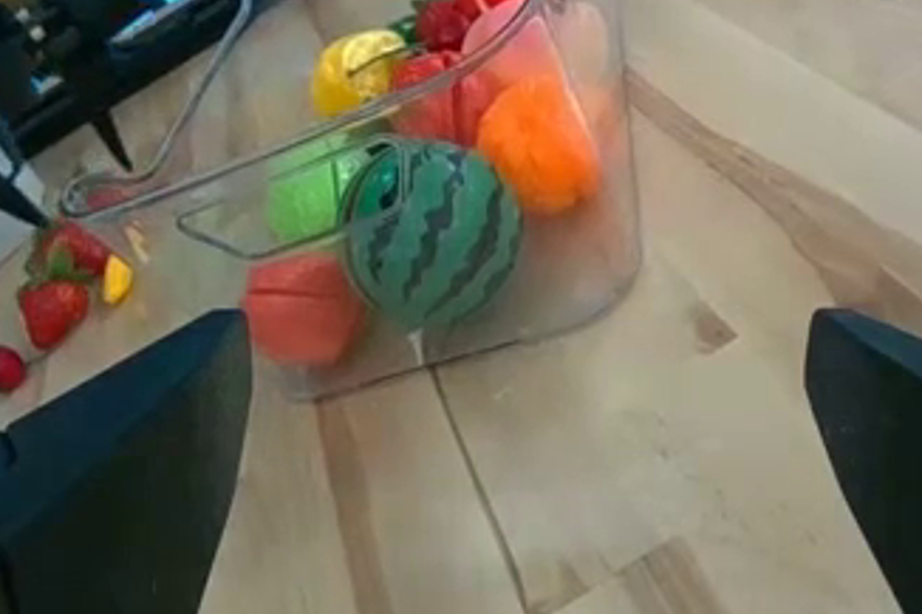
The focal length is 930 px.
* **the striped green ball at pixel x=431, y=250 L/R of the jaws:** Left.
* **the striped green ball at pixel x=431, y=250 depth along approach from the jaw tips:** 17 cm.
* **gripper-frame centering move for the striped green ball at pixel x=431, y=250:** Left: 2 cm, then down: 6 cm.
